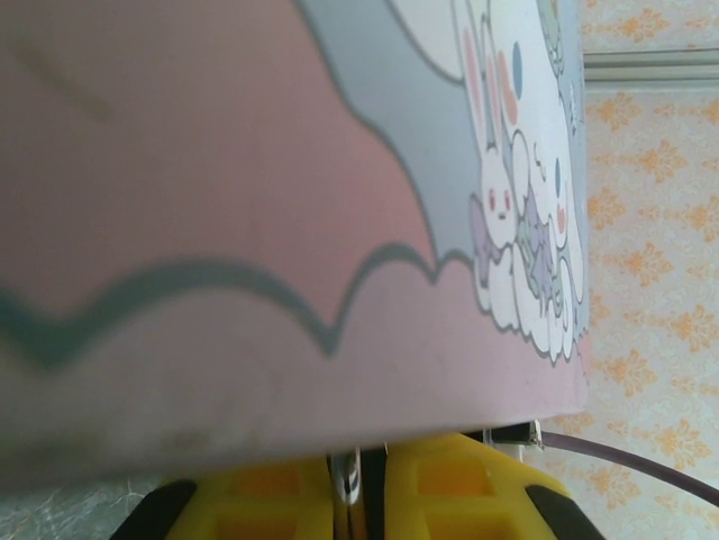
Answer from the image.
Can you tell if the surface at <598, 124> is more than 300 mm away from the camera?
Yes
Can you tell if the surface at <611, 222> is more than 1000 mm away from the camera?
No
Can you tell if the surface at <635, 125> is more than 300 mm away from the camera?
Yes
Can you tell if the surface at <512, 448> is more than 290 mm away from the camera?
No
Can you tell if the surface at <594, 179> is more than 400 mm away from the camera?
Yes
